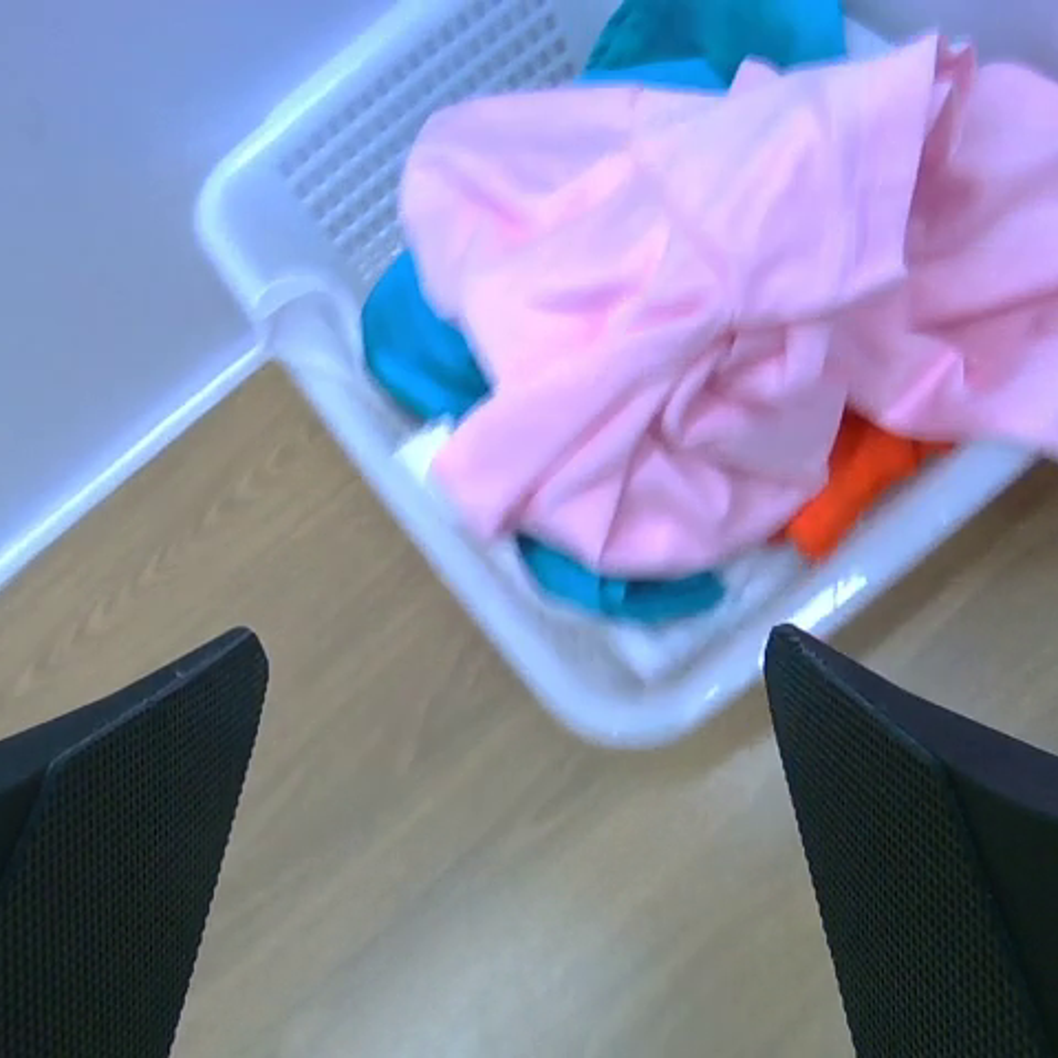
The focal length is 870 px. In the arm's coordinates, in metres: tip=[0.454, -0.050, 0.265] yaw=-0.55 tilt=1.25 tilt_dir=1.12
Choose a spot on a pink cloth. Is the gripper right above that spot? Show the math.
Pink cloth: pixel (1054, 232)
Going straight down, the gripper lands at: (648, 748)
Offset right in the image ≈ 0.151 m
Offset up in the image ≈ 0.167 m
Image right, in the arm's axes = (cos(yaw), sin(yaw)) = (cos(-0.55), sin(-0.55)) = (0.853, -0.523)
Image up, in the arm's axes = (-sin(yaw), cos(yaw)) = (0.523, 0.853)
Move = offset right × image right + offset up × image up = 0.151 × (0.853, -0.523) + 0.167 × (0.523, 0.853) = (0.216, 0.063) m
Goal = tip + move = (0.454, -0.050) + (0.216, 0.063) = (0.670, 0.013) m
Length of the move = √(0.216² + 0.063²) = 0.225 m
Lined up (within 0.02 m)? 0.225 ≥ 0.02, so no
